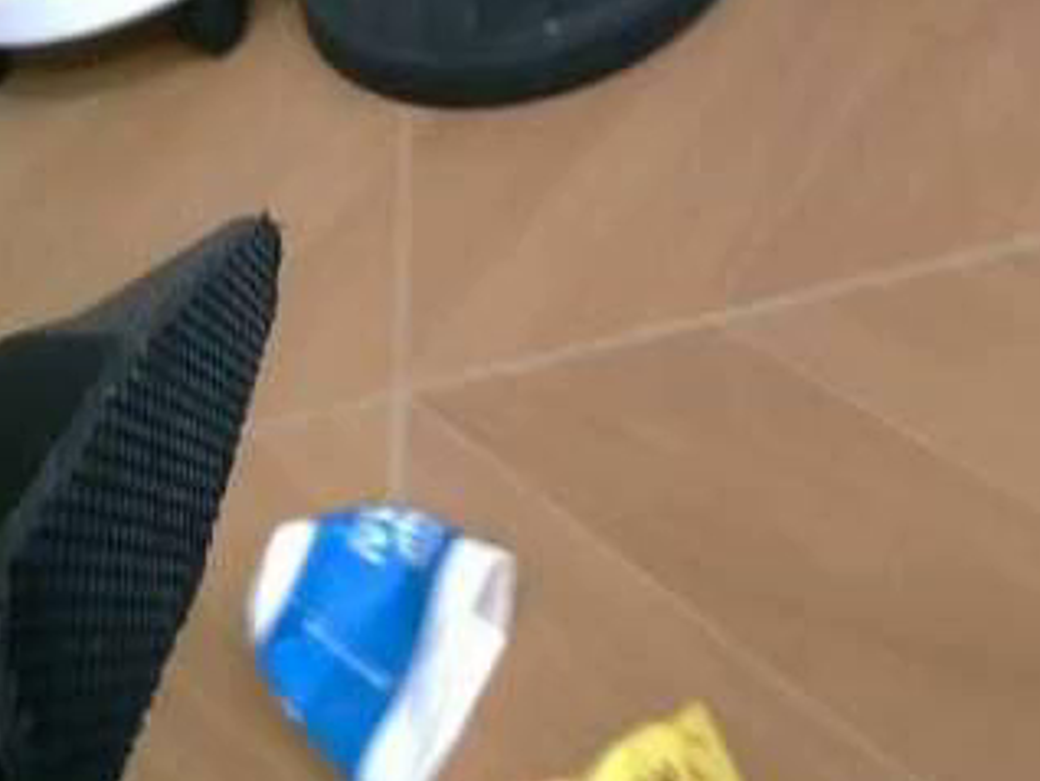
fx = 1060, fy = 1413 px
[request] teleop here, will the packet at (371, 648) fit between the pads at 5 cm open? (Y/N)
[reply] N
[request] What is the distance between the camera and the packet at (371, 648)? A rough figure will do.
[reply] ~49 cm
